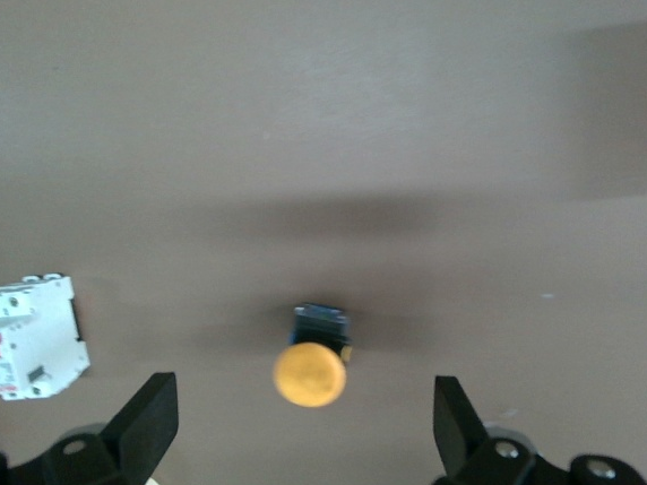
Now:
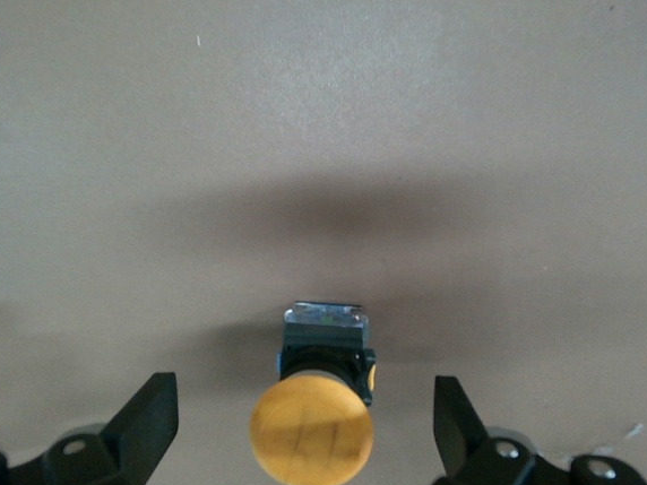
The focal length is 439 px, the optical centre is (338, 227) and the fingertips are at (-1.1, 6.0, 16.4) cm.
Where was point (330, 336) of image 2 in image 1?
[324, 326]
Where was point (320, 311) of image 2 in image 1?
[319, 310]
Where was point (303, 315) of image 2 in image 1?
[309, 312]
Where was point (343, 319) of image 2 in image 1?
[332, 317]
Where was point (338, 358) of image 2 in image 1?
[327, 338]
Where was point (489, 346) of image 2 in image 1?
[422, 335]
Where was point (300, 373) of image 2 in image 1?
[303, 343]
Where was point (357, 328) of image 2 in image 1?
[341, 323]
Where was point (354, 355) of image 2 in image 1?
[337, 339]
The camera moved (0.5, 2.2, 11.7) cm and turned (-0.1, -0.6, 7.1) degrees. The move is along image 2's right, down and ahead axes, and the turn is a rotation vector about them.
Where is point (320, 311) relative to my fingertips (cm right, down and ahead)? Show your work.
In image 1: (319, 310)
Lens distortion: small
With the camera's turn undone = (319, 310) rotated by (0.1, 0.6, -7.1) degrees = (334, 311)
Parallax in x = 334 - 320 = 14 px
Pixels from centre = 334 - 338 = -4 px
Depth = (focal length × move right - pixels from centre × move ahead) / parallax = (439 × 0.5 - (-4) × 11.7) / 14 = (219.5 - (-46.8)) / 14 = 266.3 / 14 = 19.0 cm
Right of the camera = (x - centre x) × depth / focal length = (320 - 338) × 19.0 / 439 = -0.8 cm
Down from the camera = (y - centre y) × depth / focal length = (311 - 227) × 19.0 / 439 = 3.6 cm
From the fingertips = (right, down, depth) - fingertips = (-0.8, 3.6, 19.0) - (-1.1, 6.0, 16.4) = (0.3, -2.4, 2.6) cm
Between the fingers? no
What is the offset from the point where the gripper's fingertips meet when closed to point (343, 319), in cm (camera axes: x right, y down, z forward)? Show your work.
In image 1: (332, 317)
Lens distortion: small
With the camera's turn undone = (332, 317) rotated by (0.1, 0.6, -7.1) degrees = (348, 316)
Parallax in x = 348 - 343 = 5 px, too small to triangulate
Depth by eye ≈ 19.4 cm
Right of the camera = (x - centre x) × depth / focal length = (343 - 338) × 19.4 / 439 = 0.2 cm
Down from the camera = (y - centre y) × depth / focal length = (319 - 227) × 19.4 / 439 = 4.1 cm
From the fingertips = (right, down, depth) - fingertips = (0.2, 4.1, 19.4) - (-1.1, 6.0, 16.4) = (1.3, -1.9, 3.0) cm
Between the fingers? no
